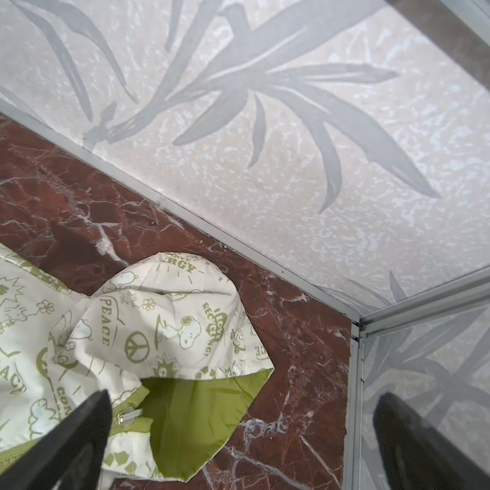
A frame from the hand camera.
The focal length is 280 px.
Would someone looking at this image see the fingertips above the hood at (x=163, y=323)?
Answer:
no
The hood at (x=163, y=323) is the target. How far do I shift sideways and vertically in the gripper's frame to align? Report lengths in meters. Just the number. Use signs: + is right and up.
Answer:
-0.084, -0.126
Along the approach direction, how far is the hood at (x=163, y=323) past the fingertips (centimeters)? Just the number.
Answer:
18.4
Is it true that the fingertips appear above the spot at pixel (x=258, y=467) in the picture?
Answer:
yes
